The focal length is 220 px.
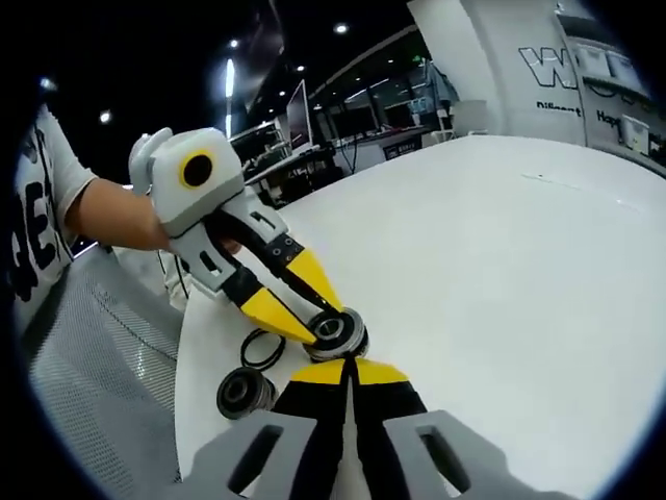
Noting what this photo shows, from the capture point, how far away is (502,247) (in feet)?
0.53

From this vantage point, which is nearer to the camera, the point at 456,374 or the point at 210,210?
the point at 456,374

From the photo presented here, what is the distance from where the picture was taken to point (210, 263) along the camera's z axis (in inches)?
5.44

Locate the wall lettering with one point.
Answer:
(548,66)

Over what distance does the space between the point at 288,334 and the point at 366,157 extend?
2.12 metres

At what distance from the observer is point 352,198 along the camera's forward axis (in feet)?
1.38

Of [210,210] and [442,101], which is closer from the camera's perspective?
[210,210]

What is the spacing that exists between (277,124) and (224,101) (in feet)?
4.07

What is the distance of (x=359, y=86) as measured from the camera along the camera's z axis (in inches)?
123.97

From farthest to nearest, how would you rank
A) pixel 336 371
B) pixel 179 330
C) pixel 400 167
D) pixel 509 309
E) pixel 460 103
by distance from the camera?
pixel 460 103 > pixel 400 167 > pixel 179 330 > pixel 509 309 > pixel 336 371

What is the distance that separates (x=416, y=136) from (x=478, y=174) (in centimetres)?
191.9

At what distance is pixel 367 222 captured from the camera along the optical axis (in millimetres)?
302

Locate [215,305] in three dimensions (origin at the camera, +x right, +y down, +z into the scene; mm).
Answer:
(-163, 65, 250)

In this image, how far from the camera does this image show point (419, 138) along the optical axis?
189.1cm

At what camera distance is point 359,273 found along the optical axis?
20.8 centimetres

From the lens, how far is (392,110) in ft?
8.58

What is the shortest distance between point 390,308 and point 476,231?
12.6 cm

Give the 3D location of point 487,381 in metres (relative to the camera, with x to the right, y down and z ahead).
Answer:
(0.077, 0.066, 0.083)
